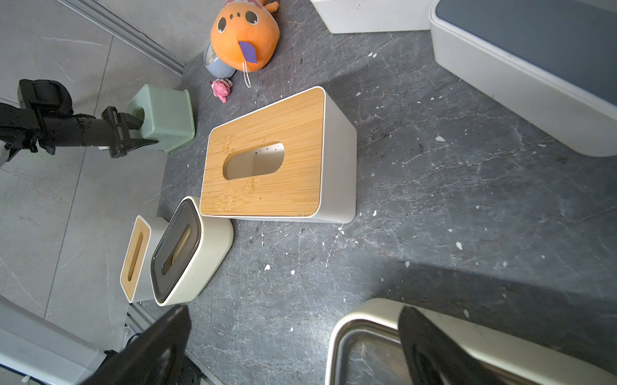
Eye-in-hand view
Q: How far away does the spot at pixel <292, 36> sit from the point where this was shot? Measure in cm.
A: Close to 41.0 cm.
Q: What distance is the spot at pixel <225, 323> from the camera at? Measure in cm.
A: It's 38.7 cm away.
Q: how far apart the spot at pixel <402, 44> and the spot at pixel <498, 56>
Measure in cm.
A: About 13.6 cm.
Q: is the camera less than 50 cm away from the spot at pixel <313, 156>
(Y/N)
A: Y
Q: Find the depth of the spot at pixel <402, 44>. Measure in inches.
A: It's roughly 10.9 in from the lens.
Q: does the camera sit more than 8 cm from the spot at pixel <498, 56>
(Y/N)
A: Y
